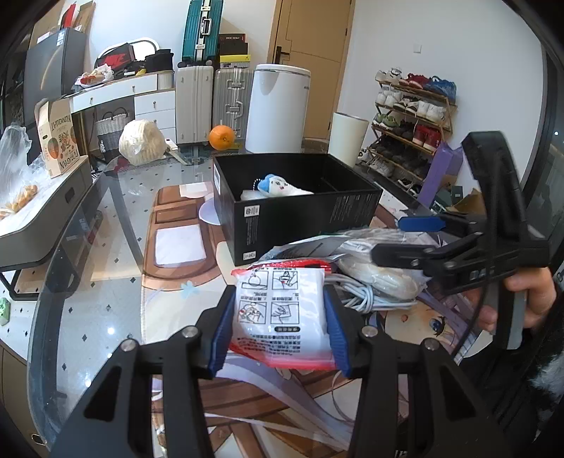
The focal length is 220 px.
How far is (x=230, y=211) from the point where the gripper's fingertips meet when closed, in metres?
0.090

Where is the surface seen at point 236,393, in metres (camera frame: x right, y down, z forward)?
(-0.031, 0.110, 0.118)

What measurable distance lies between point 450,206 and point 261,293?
144.1cm

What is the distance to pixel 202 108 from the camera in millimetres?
1406

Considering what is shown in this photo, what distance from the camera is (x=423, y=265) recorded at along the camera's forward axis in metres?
0.124

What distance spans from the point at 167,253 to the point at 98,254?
10.2cm

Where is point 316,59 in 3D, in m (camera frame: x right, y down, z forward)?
(0.388, -1.908, 1.768)

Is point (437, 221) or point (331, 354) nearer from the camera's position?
point (331, 354)

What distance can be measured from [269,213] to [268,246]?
4.0 cm

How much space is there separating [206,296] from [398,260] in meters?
0.160

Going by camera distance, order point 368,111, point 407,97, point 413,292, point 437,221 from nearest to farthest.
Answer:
point 413,292 < point 437,221 < point 407,97 < point 368,111

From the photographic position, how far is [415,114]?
113.8cm

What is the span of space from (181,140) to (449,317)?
1.879 m

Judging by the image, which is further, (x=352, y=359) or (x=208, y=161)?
(x=208, y=161)

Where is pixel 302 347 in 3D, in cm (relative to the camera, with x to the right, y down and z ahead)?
(1.0, 5.5, 9.5)

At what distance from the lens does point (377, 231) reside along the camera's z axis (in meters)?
0.238

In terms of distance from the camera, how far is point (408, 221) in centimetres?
22.7

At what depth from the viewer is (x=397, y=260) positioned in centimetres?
14.2

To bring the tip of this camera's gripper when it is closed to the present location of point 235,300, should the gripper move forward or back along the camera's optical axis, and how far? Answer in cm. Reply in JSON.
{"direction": "back", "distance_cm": 2.2}

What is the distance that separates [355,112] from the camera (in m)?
2.025

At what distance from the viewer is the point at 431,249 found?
12.2 centimetres

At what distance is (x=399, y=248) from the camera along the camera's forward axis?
143 mm

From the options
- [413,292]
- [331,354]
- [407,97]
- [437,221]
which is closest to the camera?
[331,354]

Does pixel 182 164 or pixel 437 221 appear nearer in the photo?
pixel 437 221

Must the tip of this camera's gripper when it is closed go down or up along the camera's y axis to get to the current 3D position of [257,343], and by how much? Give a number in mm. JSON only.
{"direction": "down", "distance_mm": 19}

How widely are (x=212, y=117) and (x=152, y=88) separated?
0.568m

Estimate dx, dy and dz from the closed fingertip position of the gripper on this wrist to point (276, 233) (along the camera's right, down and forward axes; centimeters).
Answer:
(-0.4, -3.6, 8.0)
